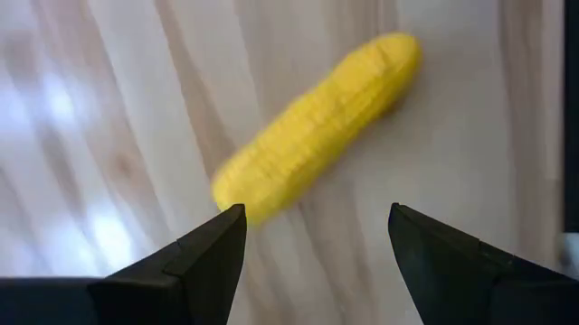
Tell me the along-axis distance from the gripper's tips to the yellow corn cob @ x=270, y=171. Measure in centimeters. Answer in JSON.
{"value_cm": 3.0}
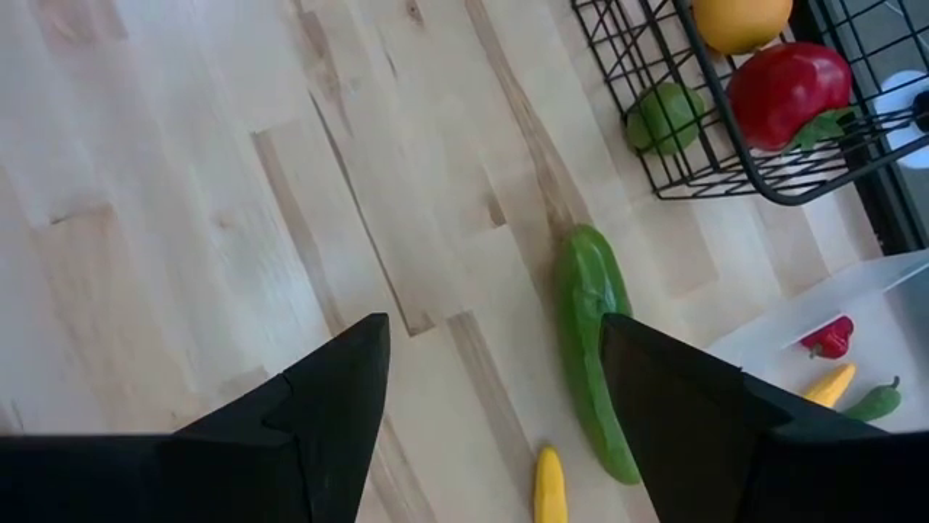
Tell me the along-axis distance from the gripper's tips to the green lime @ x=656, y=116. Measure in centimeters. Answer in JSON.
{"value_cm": 21.1}
